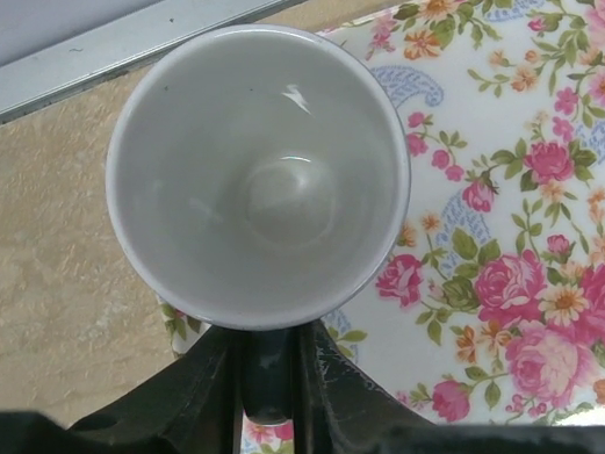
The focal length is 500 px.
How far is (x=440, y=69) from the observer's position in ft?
0.650

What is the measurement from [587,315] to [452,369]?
0.055 meters

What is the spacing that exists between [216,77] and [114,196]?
3.8 cm

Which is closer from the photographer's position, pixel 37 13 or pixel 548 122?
pixel 548 122

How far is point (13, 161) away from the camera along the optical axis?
0.212 meters

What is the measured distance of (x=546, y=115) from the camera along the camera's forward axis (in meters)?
0.194

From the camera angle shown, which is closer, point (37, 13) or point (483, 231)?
point (483, 231)

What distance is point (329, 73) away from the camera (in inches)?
4.61

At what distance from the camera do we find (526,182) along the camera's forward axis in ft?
0.632

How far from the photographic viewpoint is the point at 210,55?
0.115 m

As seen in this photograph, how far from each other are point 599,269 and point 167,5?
21.4 centimetres

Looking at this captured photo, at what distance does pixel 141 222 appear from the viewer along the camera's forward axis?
0.114 metres

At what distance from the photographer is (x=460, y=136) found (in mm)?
196

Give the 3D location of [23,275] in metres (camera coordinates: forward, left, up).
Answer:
(0.208, 0.118, -0.021)

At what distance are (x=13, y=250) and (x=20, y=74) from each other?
0.084 metres

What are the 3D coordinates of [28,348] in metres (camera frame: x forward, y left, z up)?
(0.206, 0.115, -0.051)

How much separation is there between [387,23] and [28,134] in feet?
0.509

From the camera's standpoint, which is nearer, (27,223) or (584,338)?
(584,338)

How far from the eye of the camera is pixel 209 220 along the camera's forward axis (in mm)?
141

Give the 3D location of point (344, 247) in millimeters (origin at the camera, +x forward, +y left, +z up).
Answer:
(132, -11, -6)

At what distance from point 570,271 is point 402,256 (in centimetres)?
6.4
